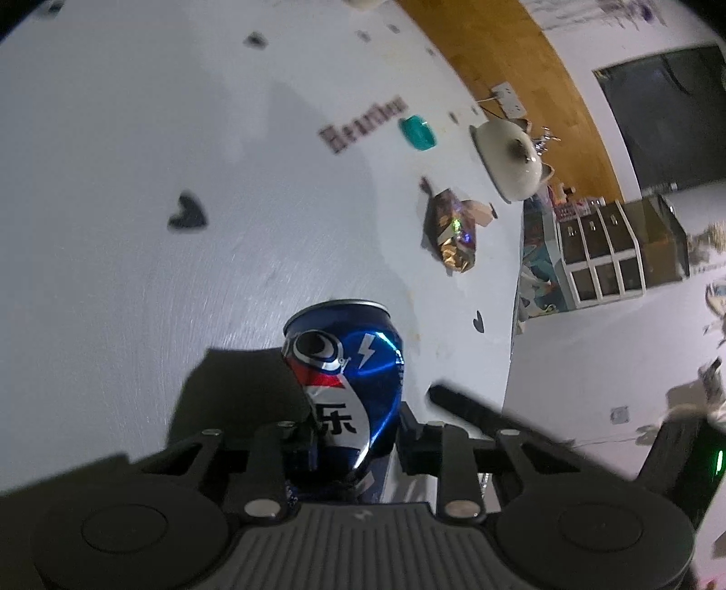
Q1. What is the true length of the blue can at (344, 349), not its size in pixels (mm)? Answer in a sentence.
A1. The span of the blue can at (344, 349) along its longest direction is 60 millimeters.

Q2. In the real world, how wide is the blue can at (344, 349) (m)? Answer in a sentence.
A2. Width-wise, the blue can at (344, 349) comes in at 0.035 meters.

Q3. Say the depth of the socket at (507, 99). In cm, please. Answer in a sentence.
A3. Measured from the camera, the socket at (507, 99) is 108.8 centimeters away.

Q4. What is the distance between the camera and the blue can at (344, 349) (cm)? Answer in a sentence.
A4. The blue can at (344, 349) has a depth from the camera of 11.7 centimeters.

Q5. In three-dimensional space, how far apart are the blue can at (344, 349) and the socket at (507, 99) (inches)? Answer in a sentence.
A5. The blue can at (344, 349) and the socket at (507, 99) sit about 59.8 inches from each other.

